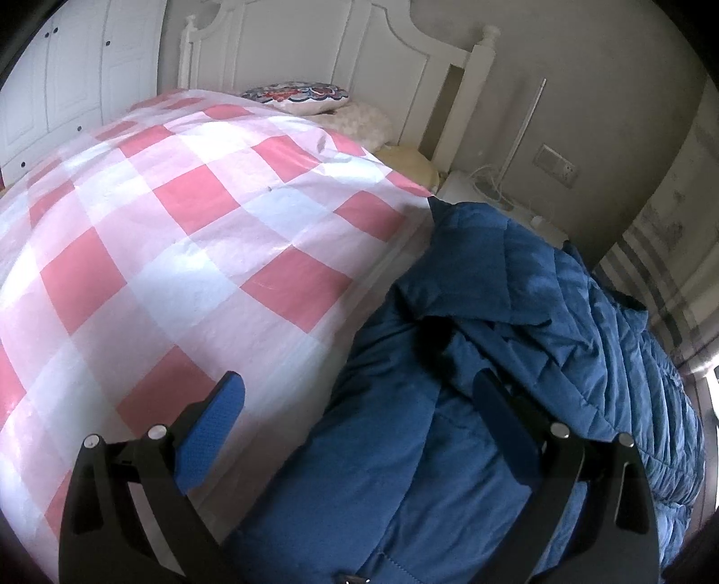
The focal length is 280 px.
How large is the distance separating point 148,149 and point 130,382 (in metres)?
0.191

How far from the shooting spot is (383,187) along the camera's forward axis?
28.6 centimetres

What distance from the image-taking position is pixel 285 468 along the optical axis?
0.093 metres

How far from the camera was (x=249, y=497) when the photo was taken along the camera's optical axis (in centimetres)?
9.0

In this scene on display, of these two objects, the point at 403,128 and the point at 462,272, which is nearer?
the point at 462,272

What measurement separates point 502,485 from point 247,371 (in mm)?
148

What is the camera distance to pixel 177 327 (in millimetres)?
131

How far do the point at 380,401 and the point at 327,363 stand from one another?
0.040 m

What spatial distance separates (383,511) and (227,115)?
0.359 m

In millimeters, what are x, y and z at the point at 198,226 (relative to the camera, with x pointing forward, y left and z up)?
(167, 112, 48)

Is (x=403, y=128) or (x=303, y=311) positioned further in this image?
(x=403, y=128)

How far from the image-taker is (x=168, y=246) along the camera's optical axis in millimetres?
147

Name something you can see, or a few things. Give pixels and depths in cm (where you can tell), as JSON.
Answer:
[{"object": "bed", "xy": [188, 234], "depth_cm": 15.9}, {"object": "pale pillow", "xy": [359, 123], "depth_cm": 70.5}, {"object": "headboard", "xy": [341, 40]}]

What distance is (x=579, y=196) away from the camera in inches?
27.22

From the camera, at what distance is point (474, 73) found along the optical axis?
0.588 meters

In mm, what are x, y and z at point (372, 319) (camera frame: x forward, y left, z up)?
(152, -8, -14)

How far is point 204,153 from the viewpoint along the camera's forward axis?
191 mm

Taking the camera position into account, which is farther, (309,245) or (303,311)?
(309,245)
